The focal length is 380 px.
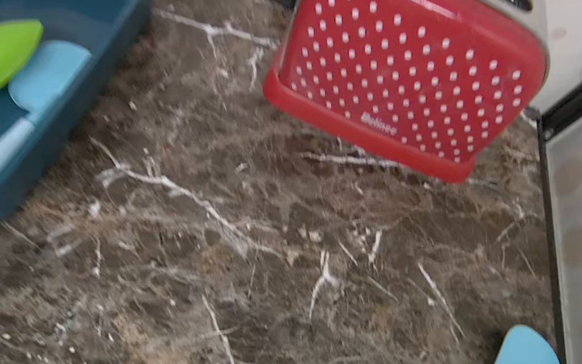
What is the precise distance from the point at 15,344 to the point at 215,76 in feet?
1.080

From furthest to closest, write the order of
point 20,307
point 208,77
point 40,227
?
point 208,77, point 40,227, point 20,307

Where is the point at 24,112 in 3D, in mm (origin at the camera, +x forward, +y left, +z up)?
(390, 269, 64)

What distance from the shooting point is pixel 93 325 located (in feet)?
1.062

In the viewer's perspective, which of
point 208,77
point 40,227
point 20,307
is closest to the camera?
point 20,307

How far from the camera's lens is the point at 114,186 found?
385mm

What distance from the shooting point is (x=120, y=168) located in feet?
1.298

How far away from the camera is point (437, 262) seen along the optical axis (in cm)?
43.7

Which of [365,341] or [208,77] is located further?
[208,77]

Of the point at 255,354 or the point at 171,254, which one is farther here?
the point at 171,254

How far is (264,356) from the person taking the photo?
34.5 centimetres

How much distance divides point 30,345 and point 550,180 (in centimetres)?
72.3

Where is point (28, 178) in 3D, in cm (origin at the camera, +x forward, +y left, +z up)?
(33.2, 22.8, 0.2)

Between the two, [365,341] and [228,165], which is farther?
[228,165]

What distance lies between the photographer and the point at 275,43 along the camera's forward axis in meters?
0.534

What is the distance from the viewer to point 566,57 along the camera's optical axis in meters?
0.569

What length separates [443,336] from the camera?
1.303ft

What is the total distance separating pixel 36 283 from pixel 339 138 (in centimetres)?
35.1

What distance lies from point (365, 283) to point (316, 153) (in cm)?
15.5

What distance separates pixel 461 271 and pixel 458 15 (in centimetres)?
25.9

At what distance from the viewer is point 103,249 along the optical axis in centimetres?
35.5

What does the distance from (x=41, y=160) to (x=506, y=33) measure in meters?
0.421

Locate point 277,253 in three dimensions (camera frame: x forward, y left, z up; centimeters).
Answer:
(39.5, 1.4, -7.1)
